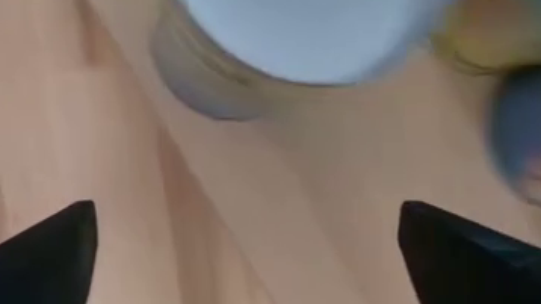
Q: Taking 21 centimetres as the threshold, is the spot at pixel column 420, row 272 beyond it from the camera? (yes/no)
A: no
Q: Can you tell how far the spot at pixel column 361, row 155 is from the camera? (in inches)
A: 8.6 inches
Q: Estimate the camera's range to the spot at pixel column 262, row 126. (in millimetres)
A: 206 millimetres
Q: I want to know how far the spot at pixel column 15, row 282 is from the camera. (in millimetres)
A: 67 millimetres
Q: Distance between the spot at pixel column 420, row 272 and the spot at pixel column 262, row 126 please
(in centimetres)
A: 11.4 centimetres
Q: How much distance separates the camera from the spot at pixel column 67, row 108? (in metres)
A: 0.323 metres
